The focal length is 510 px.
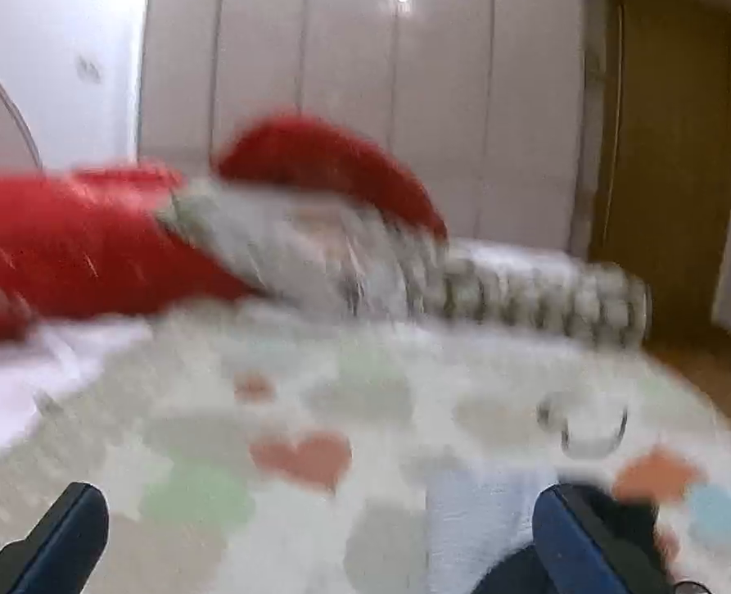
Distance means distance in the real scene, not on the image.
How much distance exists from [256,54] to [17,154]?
118.7cm

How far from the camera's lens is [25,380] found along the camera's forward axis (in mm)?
505

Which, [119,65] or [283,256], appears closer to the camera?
[283,256]

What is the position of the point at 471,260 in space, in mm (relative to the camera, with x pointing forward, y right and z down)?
(849, 182, -64)

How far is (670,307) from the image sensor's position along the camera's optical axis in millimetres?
2723

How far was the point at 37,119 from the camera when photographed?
62.24 inches

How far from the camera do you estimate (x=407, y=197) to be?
108.4cm

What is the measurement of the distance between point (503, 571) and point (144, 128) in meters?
2.60

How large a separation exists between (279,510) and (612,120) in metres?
2.85

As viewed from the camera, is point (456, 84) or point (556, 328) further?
point (456, 84)

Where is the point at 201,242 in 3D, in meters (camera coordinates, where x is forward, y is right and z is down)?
(0.785, -0.264, -0.091)

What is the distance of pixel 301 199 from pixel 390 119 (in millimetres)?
1446

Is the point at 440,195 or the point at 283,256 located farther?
the point at 440,195

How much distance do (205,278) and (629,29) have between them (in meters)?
2.82

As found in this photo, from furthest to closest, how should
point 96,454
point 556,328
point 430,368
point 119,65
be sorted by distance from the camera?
point 119,65
point 556,328
point 430,368
point 96,454

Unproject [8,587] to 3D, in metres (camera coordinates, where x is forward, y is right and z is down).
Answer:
(0.059, -0.060, 0.048)

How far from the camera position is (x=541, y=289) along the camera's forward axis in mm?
815

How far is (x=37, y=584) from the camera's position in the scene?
6.4cm

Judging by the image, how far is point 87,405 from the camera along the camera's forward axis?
1.514 ft

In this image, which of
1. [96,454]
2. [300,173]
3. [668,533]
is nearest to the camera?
[668,533]

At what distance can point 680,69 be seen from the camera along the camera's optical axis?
2340 millimetres

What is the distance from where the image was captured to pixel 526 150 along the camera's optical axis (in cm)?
214.0

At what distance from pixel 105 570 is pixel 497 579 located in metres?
0.26
